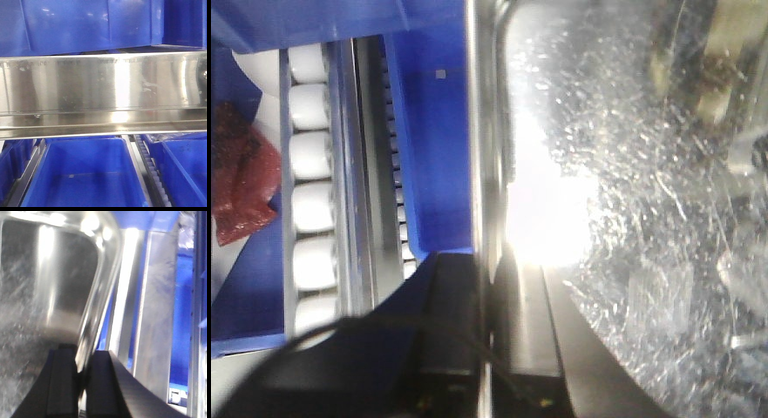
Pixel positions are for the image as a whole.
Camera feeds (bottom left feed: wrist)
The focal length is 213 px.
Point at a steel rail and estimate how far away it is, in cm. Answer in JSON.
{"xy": [152, 306], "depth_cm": 25.6}
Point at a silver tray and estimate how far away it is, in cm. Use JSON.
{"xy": [24, 297], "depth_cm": 20.2}
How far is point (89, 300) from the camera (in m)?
0.194
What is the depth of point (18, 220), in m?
0.203
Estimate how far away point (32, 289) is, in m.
0.200
